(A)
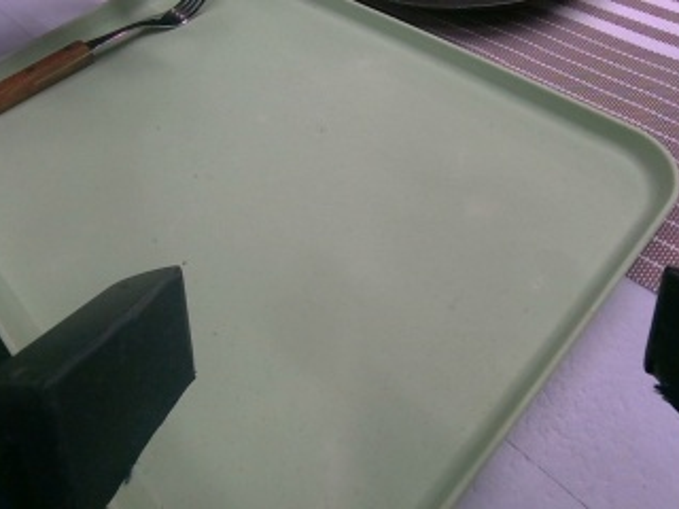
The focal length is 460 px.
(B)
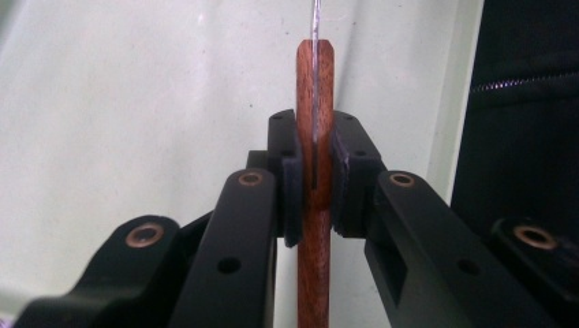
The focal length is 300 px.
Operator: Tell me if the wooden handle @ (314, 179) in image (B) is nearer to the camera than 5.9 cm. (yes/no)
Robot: No.
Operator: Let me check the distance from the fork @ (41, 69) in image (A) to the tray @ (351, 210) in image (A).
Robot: The distance is about 23.5 cm.
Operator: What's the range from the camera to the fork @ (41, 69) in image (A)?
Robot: Maybe 30.9 cm.
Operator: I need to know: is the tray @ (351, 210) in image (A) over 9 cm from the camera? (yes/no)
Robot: Yes.
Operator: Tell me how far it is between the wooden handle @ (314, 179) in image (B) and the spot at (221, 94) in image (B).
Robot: I get 10.0 cm.
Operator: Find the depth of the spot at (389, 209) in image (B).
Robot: Approximately 6.9 cm.
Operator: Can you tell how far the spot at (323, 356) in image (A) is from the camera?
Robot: The camera is 18.8 cm from the spot at (323, 356) in image (A).
